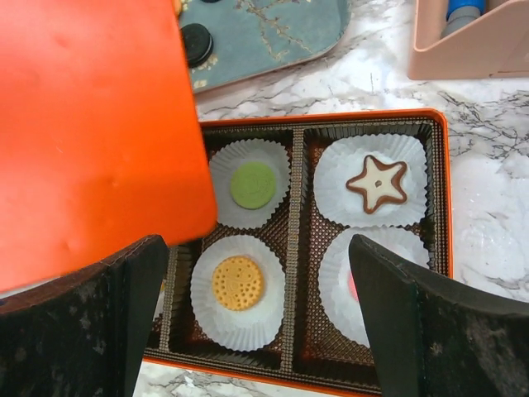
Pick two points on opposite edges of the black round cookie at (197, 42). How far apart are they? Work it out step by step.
True size ≈ 4.5 cm
Endpoints: (194, 23), (202, 63)
Size in pixels = √((202 - 194)² + (63 - 23)²) = 41 px
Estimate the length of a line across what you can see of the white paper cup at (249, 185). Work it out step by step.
True size ≈ 8.0 cm
Endpoints: (249, 139), (249, 227)
Size in pixels = 227 - 139 = 88 px
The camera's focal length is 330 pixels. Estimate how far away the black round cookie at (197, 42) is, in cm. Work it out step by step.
Depth = focal length × true size / size in pixels = 330 × 4.5 / 41 = 36.2 cm
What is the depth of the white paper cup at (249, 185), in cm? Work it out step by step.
Depth = focal length × true size / size in pixels = 330 × 8.0 / 88 = 30.0 cm
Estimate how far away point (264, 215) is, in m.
0.292
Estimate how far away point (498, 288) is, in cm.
24.3
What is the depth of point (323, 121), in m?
0.253
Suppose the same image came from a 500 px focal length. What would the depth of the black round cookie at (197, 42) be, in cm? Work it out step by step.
Depth = focal length × true size / size in pixels = 500 × 4.5 / 41 = 54.9 cm
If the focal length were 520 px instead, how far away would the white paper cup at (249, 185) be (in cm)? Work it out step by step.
Depth = focal length × true size / size in pixels = 520 × 8.0 / 88 = 47.3 cm
